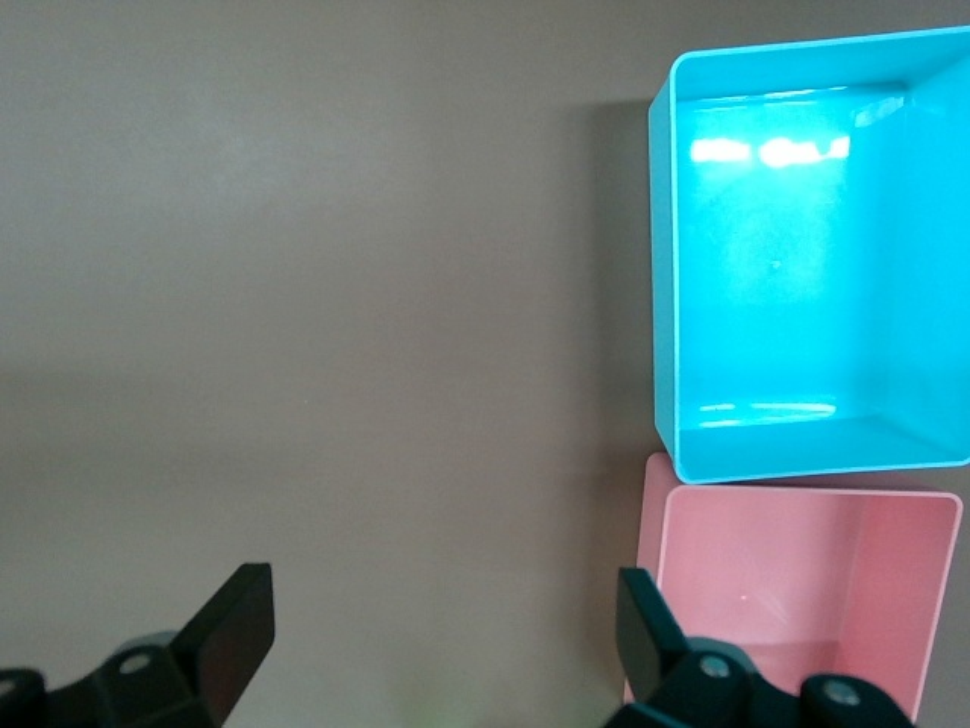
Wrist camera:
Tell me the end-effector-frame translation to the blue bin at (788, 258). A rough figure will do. right by 26 cm, then up by 11 cm, then forward by 33 cm
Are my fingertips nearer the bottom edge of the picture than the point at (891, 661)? no
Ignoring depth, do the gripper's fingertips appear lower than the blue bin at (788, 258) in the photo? yes
